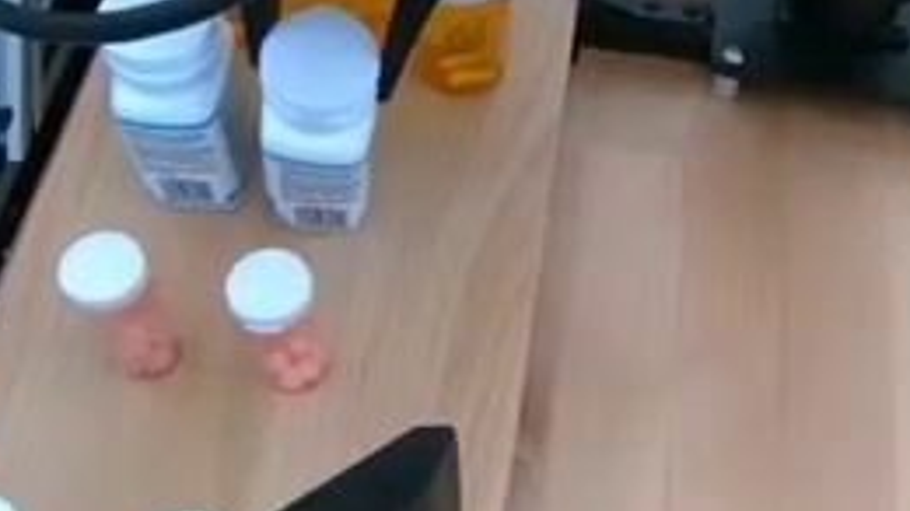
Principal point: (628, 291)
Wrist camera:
- Give the white bottle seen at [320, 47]'s coordinates in the camera frame, in cm, with axes x right, y down, z forward.
= (-10.0, -7.5, 37.3)
